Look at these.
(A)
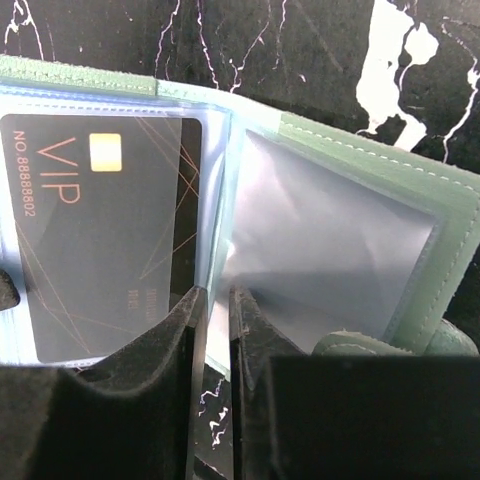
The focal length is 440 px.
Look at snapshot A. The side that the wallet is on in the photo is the right.
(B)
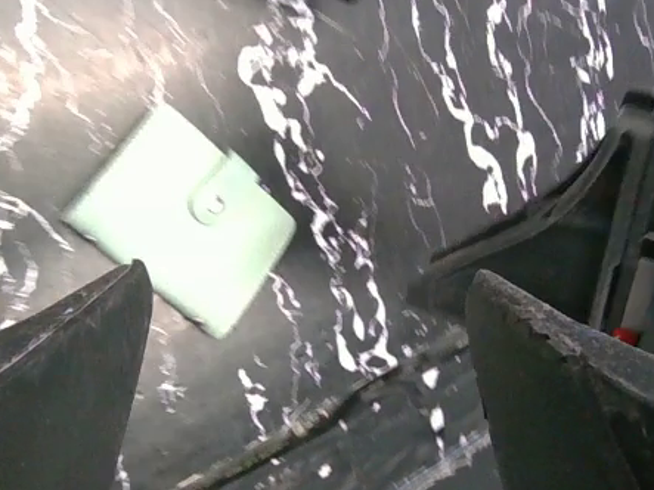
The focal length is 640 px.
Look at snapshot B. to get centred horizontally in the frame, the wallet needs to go right.
